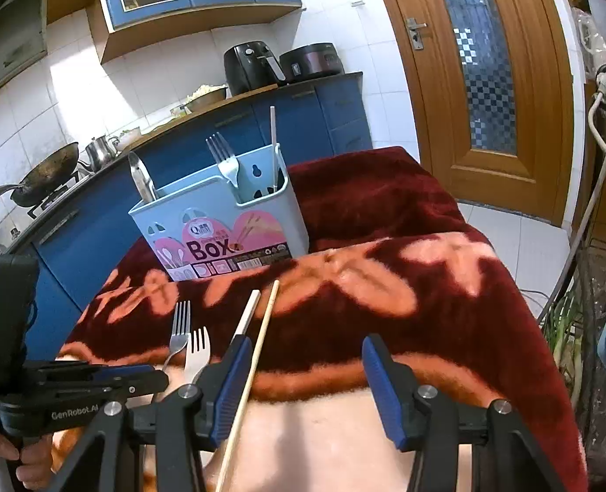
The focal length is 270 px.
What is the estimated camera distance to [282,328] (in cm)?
20.3

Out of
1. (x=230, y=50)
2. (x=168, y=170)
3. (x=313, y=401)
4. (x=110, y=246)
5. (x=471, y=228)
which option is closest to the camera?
(x=313, y=401)

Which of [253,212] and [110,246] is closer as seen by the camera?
[253,212]

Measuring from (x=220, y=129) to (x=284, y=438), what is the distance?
90.0 centimetres

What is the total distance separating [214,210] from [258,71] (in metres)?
1.12

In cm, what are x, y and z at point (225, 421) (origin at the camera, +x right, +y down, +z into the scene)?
(-2.6, 5.7, 7.1)

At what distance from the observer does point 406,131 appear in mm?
1325

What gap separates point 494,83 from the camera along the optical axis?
0.84 meters

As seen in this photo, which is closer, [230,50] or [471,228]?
[471,228]

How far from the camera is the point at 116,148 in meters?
0.78

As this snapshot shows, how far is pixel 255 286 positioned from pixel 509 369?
227mm

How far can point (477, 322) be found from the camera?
15.1cm

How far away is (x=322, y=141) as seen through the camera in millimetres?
1191

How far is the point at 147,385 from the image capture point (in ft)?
0.53

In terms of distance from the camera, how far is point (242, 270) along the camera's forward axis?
11.59 inches

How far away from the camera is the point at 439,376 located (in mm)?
131

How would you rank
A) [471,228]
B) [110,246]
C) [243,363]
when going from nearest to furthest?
[243,363] < [471,228] < [110,246]

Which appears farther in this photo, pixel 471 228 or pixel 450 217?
pixel 450 217

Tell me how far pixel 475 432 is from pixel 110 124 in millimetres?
1393

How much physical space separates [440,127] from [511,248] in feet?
2.30

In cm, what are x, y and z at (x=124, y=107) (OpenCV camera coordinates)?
(-81.6, -66.3, 91.9)

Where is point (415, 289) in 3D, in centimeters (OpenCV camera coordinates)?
(8.8, 3.2, 19.4)

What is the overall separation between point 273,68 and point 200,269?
1.10m
